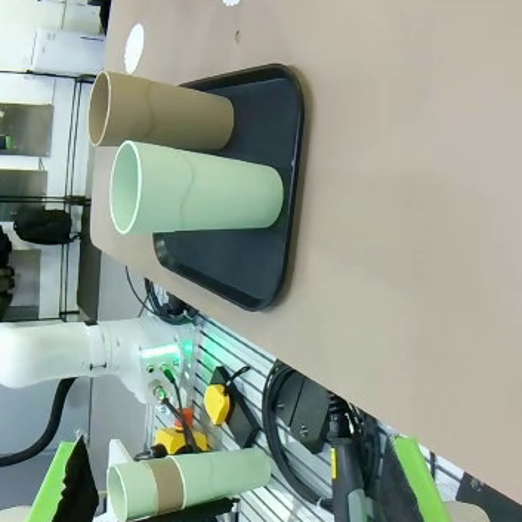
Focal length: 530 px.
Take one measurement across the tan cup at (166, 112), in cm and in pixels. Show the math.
Physical size ≈ 16.8 cm
Edges: (90, 108), (232, 116)
Size in pixels = √((232 - 90)² + (116 - 108)²) = 142 px
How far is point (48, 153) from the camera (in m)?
4.14
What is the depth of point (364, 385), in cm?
44.4
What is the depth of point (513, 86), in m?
0.30
